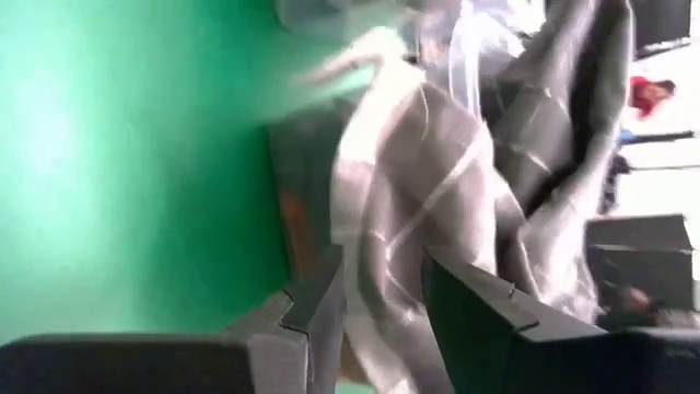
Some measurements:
> How far into the scene is the surface at (313, 32), counting from the camera? Answer in a sentence.
Measured from the camera, the surface at (313, 32) is 0.286 m away.
> Relative to the surface at (438, 277), how far back does the surface at (438, 150) sit? Answer in a sentence.
How much farther the surface at (438, 150) is than the surface at (438, 277) from the camera: 0.042 m.
> Now find how far the surface at (317, 204) is from the surface at (438, 150). Answer in a sentence.
A string stretched from the surface at (438, 150) to the surface at (317, 204) would measure 0.113 m.
> At what distance from the camera does the surface at (454, 193) appear? Answer in a sentence.
Seen from the camera, the surface at (454, 193) lies at a depth of 0.136 m.
> What depth would a depth sensor at the camera report for the surface at (557, 212)? Answer in a sentence.
The range from the camera to the surface at (557, 212) is 0.167 m.
> Assess if the surface at (317, 204) is at a larger distance from the camera than the surface at (114, 195).
yes
> Estimate the distance that separates the surface at (114, 195) and the surface at (313, 32). Answer in a sentence.
From the surface at (114, 195) to the surface at (313, 32) it is 0.196 m.
